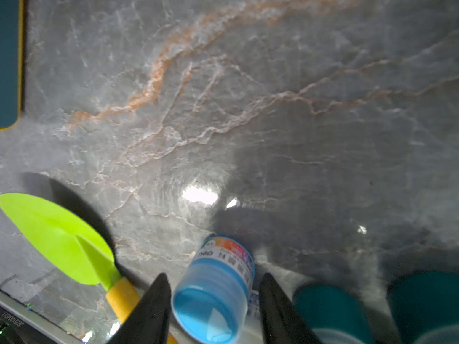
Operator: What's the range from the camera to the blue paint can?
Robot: ~8.3 centimetres.
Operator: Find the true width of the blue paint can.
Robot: ~3.3 centimetres.
